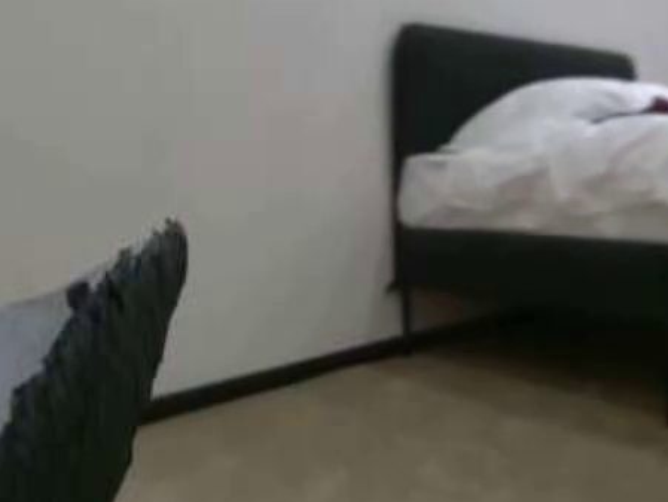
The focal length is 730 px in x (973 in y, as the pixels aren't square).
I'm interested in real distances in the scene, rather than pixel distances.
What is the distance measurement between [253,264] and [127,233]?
37.0 cm

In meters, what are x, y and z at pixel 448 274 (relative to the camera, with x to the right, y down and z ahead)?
(0.361, 0.055, 2.255)

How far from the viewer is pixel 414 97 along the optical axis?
8.094 ft

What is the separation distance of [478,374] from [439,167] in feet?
1.652

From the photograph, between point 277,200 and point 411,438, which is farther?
point 277,200

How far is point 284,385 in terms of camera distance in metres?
2.212

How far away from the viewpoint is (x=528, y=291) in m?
1.985

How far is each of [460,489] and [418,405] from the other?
50.1 centimetres

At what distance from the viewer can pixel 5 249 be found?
5.820ft

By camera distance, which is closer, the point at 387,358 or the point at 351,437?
the point at 351,437

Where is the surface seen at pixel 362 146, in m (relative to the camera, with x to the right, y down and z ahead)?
(0.097, -0.255, 2.381)

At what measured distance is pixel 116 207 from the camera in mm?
1922

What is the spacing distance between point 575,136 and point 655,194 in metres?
0.304

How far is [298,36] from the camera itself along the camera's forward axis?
2231 millimetres

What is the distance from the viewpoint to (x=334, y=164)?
2.316m

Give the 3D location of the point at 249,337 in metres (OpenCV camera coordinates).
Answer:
(-0.237, 0.185, 2.141)

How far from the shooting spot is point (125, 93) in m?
1.929

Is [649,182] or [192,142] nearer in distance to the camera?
[649,182]

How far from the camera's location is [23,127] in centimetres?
179.2

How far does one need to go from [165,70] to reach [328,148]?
535mm

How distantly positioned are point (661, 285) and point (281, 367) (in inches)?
43.06
